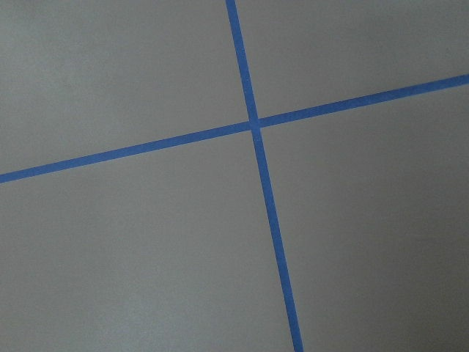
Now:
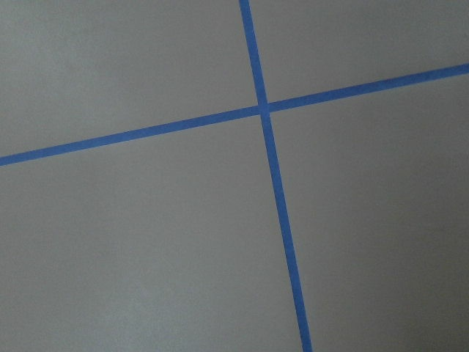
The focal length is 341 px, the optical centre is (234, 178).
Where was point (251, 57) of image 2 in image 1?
[242, 75]
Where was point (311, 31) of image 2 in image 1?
[299, 49]
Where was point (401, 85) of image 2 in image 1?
[387, 100]
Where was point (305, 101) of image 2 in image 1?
[294, 116]
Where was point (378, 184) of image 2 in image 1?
[366, 196]
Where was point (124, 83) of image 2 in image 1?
[120, 101]
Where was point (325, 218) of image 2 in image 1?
[316, 229]
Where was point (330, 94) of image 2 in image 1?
[318, 109]
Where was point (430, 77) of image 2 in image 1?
[414, 92]
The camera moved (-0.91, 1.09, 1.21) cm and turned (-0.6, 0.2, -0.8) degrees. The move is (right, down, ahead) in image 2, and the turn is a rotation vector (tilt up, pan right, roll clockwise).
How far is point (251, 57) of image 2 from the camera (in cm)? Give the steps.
Match in image 1: (242, 75)
Lens distortion: small
Corrected for the turn = (242, 75) rotated by (0.6, -0.2, 0.8) degrees = (242, 71)
Disparity in y = 71 - 57 = 14 px
Pixels from centre = 71 - 178 = -107 px
Depth = (focal length * move down - pixels from centre * move ahead) / disparity = (341 * 1.09 - (-107) * 1.21) / 14 = (371.69 - (-129.47)) / 14 = 501.16 / 14 = 35.8 cm
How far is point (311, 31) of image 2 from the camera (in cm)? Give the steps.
Match in image 1: (299, 49)
Lens distortion: small
Corrected for the turn = (299, 49) rotated by (0.6, -0.2, 0.8) degrees = (300, 46)
Disparity in y = 46 - 31 = 15 px
Pixels from centre = 46 - 178 = -132 px
Depth = (focal length * move down - pixels from centre * move ahead) / disparity = (341 * 1.09 - (-132) * 1.21) / 15 = (371.69 - (-159.72)) / 15 = 531.41 / 15 = 35.4 cm
